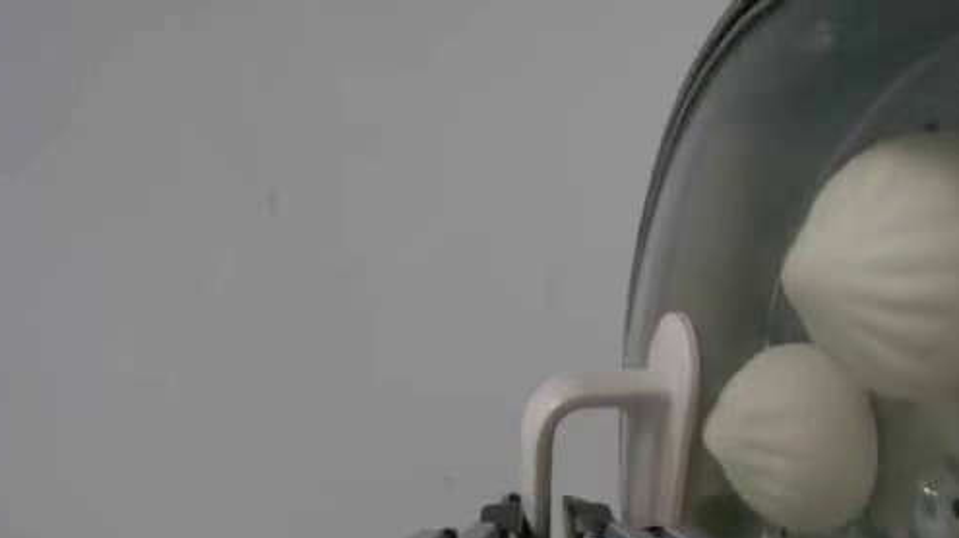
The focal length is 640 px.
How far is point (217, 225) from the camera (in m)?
0.49
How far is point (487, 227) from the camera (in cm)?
50.3
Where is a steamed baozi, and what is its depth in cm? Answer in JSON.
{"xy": [791, 426], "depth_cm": 24.1}
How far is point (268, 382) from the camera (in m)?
0.51
